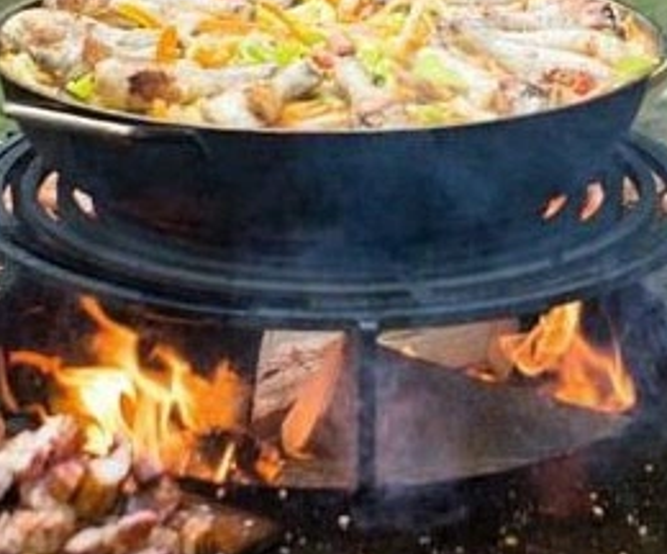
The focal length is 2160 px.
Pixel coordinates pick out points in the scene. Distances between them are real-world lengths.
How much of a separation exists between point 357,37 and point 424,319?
0.65 meters

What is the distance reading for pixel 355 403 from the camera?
2.70 meters

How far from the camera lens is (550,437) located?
9.14 feet

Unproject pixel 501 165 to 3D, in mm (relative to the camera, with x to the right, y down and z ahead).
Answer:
(195, -129, 2506)

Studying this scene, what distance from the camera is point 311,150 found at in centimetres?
241

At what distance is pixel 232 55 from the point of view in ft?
9.40

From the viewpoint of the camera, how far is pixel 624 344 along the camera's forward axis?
2.91m

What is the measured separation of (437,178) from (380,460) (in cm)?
40

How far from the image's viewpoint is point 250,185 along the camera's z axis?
247 centimetres

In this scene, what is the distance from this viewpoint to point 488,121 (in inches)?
95.8

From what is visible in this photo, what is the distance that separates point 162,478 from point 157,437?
243mm

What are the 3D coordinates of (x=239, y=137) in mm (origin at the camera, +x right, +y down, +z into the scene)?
(-105, -156, 2419)

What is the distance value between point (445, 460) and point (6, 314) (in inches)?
27.3

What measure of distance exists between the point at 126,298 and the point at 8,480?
0.87 feet

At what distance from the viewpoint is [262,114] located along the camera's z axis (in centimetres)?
260

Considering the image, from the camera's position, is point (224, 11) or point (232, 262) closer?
point (232, 262)

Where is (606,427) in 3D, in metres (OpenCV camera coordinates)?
(0.35, 0.19, 2.73)

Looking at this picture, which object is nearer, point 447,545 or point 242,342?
point 447,545

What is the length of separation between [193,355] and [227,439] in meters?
0.20

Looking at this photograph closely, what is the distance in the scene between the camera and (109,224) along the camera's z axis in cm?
270
